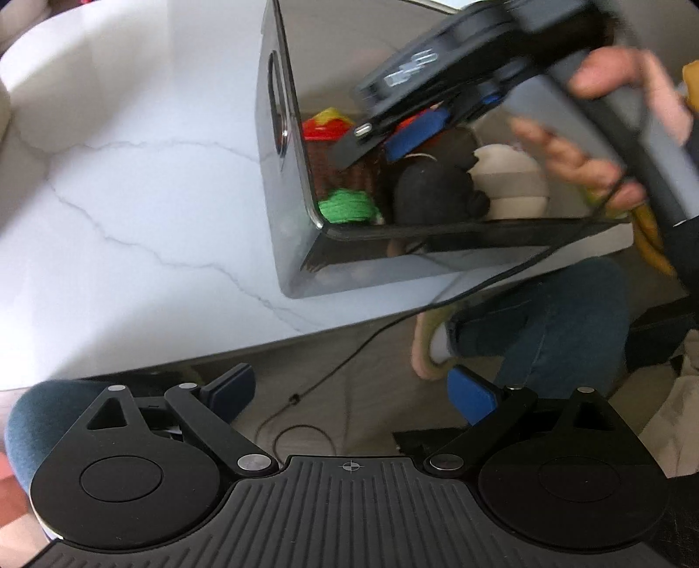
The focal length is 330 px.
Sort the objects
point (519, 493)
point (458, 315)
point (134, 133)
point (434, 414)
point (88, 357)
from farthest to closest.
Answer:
point (434, 414) → point (458, 315) → point (134, 133) → point (88, 357) → point (519, 493)

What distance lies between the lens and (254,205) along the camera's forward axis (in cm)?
24.1

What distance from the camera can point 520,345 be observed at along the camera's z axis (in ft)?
1.301

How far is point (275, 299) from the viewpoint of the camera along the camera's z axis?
233 millimetres

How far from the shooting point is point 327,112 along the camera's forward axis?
27.2 centimetres

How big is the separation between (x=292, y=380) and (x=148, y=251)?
0.494m

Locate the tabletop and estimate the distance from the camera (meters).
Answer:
[131, 175], 0.209 meters

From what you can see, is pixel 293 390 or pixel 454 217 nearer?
pixel 454 217

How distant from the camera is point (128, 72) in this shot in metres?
0.221

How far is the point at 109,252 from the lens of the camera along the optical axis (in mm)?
192

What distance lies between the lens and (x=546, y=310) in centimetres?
38.0

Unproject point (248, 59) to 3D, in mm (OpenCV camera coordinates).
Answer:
(-115, -247, 273)

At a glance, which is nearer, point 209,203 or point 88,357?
point 88,357

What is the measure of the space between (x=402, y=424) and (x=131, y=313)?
25.42 inches

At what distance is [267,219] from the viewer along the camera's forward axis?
243 mm

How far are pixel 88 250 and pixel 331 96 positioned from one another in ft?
0.932

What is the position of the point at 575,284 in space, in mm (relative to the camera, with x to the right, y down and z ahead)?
(289, -7, 358)

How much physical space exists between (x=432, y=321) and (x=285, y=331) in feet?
1.604
